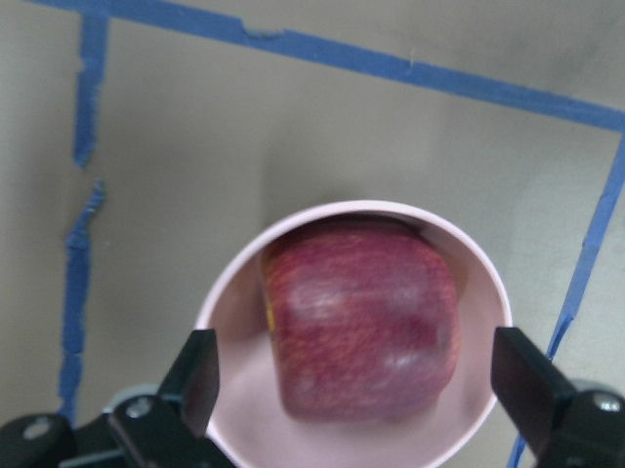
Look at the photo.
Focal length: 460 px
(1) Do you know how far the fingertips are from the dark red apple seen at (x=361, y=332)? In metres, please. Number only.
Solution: 0.007
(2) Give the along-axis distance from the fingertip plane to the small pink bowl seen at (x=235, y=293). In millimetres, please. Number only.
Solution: 16
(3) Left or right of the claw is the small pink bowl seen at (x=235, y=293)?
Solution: left
